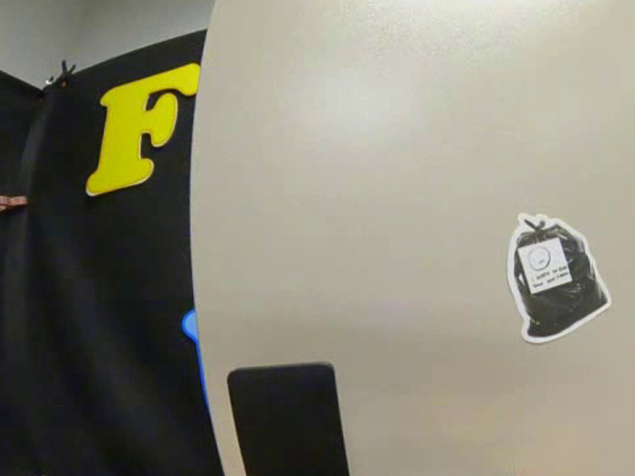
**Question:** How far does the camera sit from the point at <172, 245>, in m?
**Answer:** approximately 0.714m

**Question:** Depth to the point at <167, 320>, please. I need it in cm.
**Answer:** approximately 69.1cm

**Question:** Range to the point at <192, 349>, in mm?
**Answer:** approximately 676mm

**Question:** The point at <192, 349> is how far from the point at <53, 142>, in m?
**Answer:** approximately 0.613m

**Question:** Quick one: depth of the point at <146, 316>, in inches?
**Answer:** approximately 27.5in

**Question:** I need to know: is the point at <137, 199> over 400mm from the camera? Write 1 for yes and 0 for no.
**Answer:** 1

